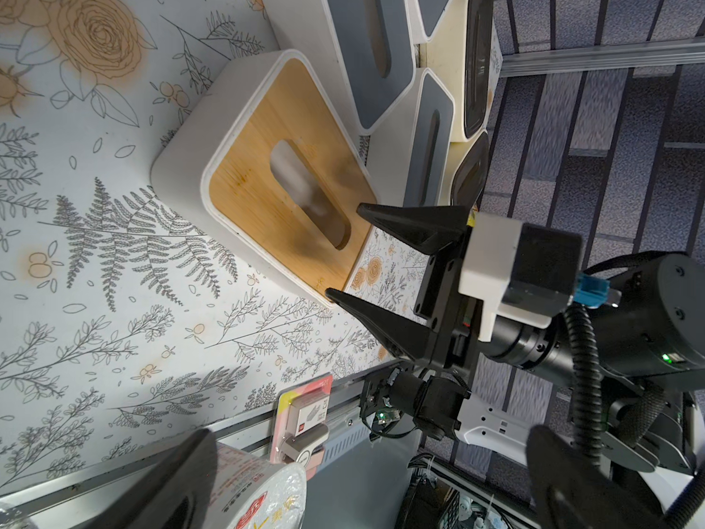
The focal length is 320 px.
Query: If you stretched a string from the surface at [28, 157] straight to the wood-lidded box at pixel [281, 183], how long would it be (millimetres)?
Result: 130 millimeters.
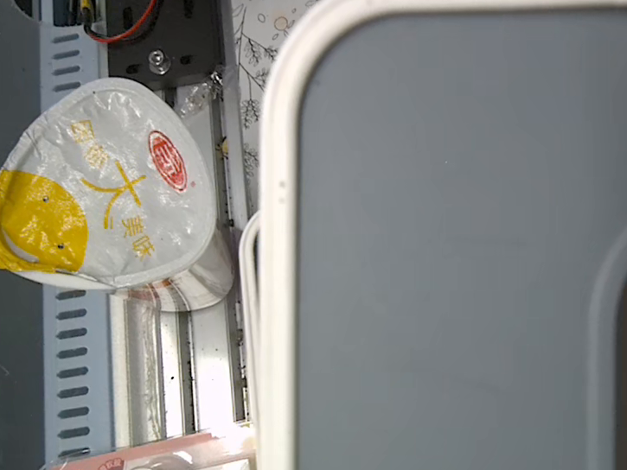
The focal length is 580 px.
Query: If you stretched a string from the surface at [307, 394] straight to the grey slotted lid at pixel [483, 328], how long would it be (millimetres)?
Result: 25 millimeters.
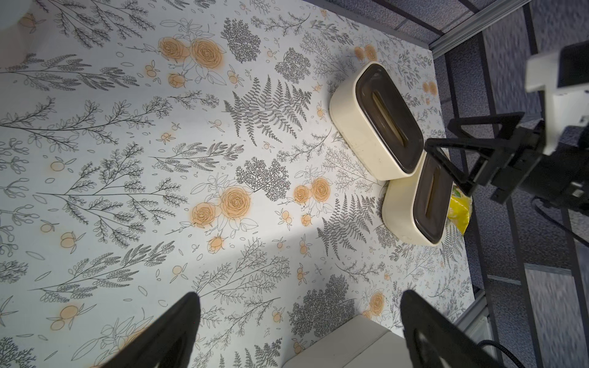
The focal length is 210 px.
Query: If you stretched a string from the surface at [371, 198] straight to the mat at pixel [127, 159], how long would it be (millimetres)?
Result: 392 millimeters.
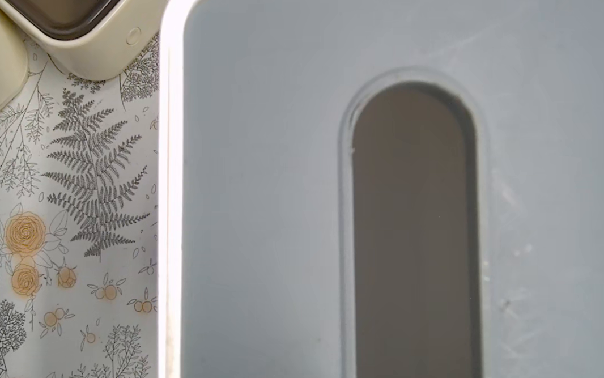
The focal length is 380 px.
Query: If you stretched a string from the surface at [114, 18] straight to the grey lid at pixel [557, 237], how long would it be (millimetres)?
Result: 328 millimeters.
